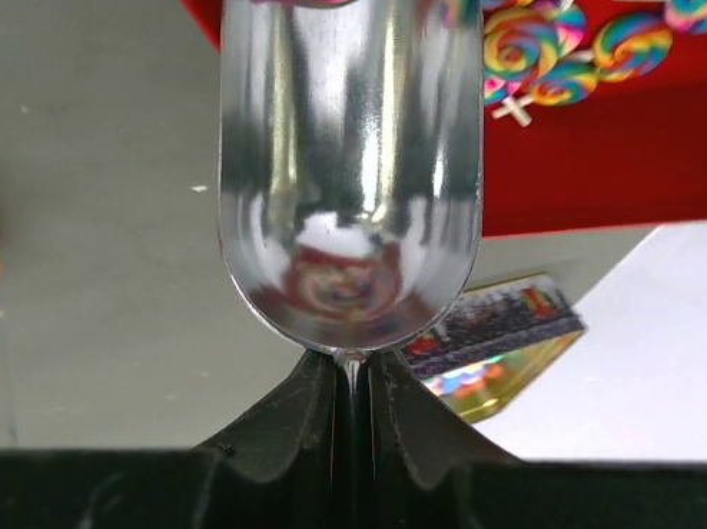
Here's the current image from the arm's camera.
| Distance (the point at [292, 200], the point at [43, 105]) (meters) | 0.112 |
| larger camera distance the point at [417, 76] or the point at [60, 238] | point at [60, 238] |
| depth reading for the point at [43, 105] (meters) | 0.176 |
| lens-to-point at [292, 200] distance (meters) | 0.113 |
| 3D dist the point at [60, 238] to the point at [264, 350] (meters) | 0.171 |
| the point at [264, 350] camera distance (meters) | 0.369 |
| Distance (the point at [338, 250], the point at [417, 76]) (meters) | 0.038 |
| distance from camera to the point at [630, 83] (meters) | 0.200 |
